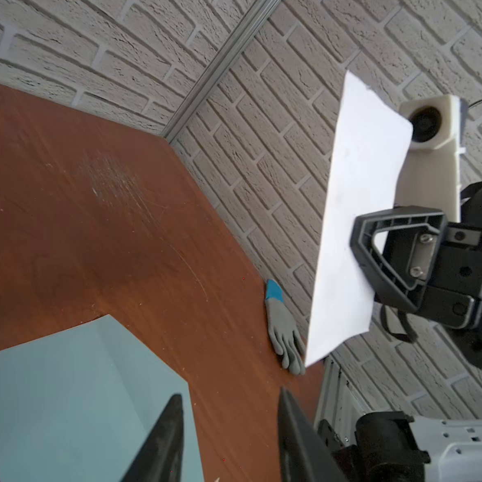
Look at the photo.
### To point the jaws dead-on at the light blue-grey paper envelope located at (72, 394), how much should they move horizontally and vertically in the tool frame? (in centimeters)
The alignment correction needed for the light blue-grey paper envelope located at (72, 394) in the gripper frame is 14.5 cm left and 13.9 cm down.

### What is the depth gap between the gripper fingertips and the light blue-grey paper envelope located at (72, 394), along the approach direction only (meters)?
0.111 m or so.

